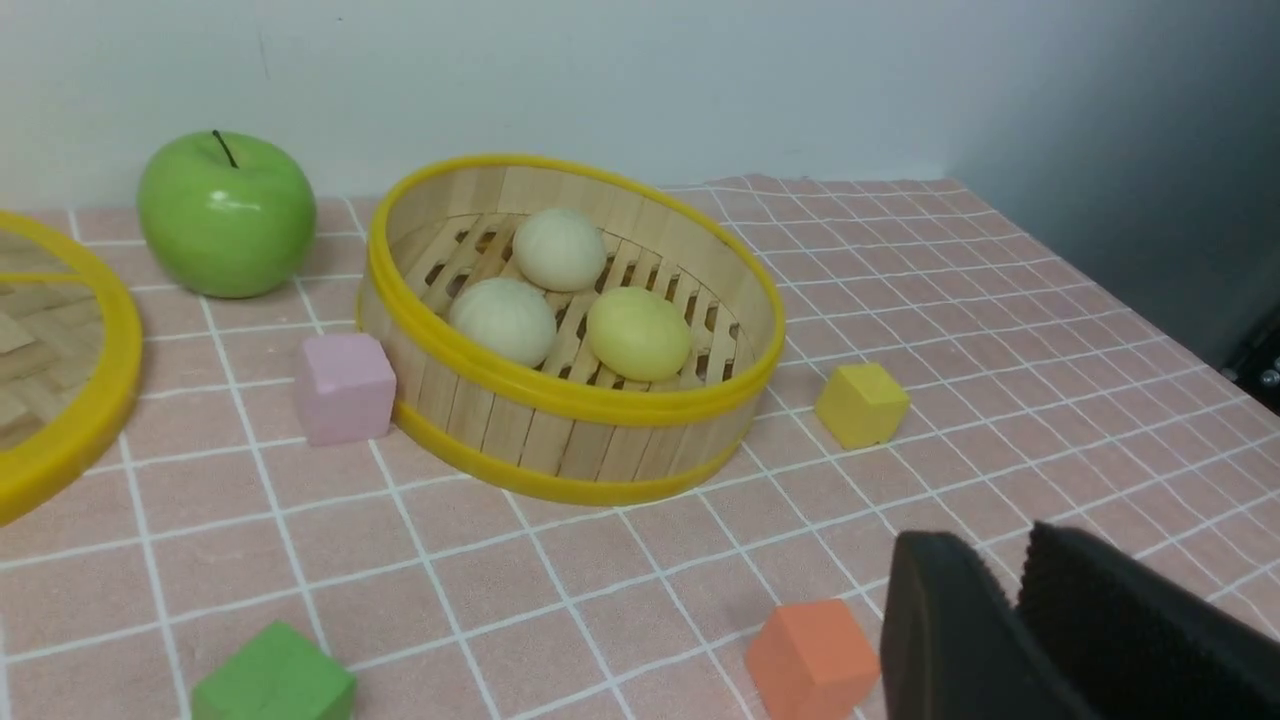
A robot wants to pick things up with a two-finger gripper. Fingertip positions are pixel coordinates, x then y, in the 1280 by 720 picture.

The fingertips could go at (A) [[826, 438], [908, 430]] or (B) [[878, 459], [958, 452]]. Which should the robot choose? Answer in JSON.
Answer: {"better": "A", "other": "misses"}

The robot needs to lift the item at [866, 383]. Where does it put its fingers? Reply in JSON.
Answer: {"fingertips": [[821, 377], [891, 461]]}

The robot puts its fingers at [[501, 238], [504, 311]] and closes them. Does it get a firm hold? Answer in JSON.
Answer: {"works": false, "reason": "slips"}

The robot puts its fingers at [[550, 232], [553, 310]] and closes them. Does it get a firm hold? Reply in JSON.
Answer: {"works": true}

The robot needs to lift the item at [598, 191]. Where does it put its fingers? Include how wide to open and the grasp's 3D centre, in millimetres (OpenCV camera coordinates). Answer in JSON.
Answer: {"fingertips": [[332, 263], [483, 298]], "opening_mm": 75, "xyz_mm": [-119, -46, 458]}

